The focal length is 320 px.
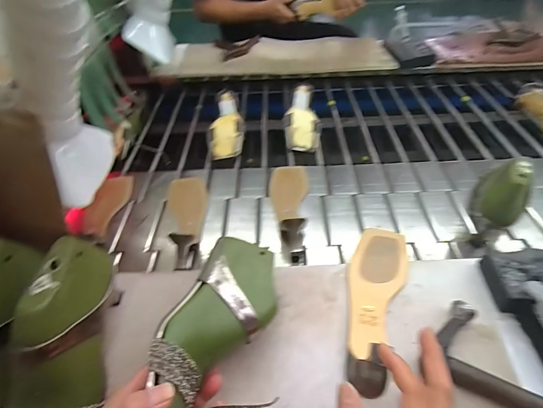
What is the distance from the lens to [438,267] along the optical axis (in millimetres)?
459

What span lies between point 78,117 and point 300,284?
0.40 metres

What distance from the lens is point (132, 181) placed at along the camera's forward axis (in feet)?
2.27

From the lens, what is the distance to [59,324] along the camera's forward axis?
0.31 m

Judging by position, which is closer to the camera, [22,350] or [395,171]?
[22,350]

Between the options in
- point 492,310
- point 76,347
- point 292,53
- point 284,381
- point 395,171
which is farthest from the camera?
point 292,53

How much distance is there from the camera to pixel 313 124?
75.1cm

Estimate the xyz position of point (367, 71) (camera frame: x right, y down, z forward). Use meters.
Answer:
(0.299, -0.411, 0.986)

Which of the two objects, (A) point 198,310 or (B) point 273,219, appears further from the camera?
(B) point 273,219

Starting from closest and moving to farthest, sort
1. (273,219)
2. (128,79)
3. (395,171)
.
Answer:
(273,219), (395,171), (128,79)

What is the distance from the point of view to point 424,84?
38.95 inches

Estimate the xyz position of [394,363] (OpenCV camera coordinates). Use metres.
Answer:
(0.111, 0.143, 0.286)

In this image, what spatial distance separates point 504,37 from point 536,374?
1132 mm

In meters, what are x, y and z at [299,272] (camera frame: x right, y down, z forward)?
(0.040, 0.100, 0.459)

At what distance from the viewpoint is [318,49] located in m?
1.05

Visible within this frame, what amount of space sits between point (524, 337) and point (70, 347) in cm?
51.3

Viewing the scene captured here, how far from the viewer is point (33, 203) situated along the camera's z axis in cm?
36.8

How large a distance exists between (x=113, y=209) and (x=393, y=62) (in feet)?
2.89

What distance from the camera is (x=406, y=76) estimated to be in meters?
1.02

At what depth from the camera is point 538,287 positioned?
39.0 cm

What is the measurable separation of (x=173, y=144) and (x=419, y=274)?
61.5cm

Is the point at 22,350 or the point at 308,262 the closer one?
the point at 22,350

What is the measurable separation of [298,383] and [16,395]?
0.942ft
